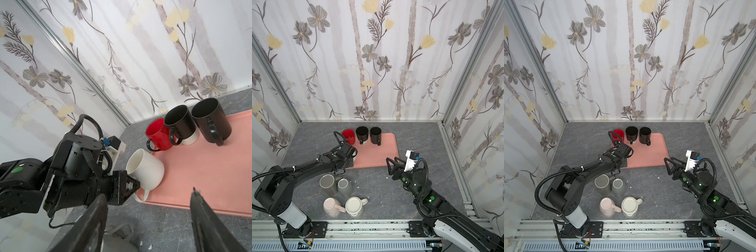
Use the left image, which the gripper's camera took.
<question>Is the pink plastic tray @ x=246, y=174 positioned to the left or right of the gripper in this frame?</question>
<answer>right</answer>
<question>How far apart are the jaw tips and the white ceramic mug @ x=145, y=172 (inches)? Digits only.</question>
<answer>12.1</answer>
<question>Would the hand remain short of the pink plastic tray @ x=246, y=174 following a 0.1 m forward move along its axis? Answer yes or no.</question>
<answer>Yes</answer>
